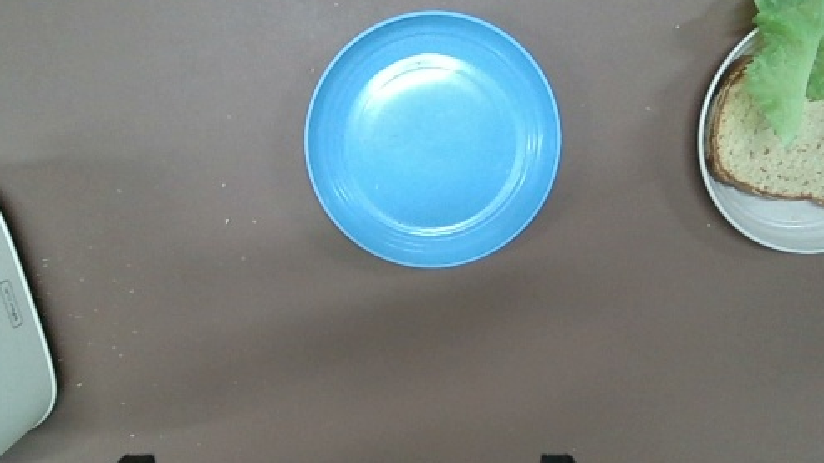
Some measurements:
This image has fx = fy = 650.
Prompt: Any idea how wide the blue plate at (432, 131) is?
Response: About 7.8 in.

